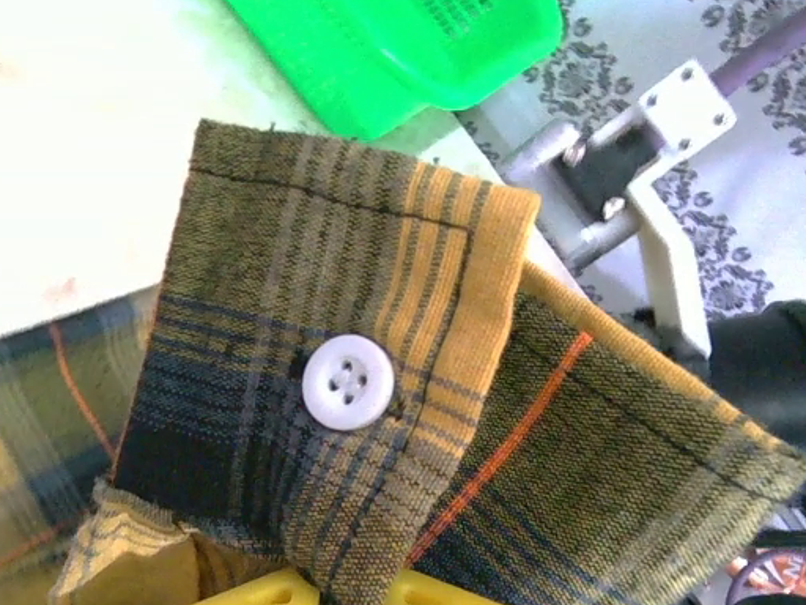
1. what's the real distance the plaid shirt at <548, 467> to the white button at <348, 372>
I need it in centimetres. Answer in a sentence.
The segment joining the plaid shirt at <548, 467> and the white button at <348, 372> has a length of 2.9 cm.
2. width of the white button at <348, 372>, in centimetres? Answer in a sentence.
The estimated width of the white button at <348, 372> is 1.2 cm.
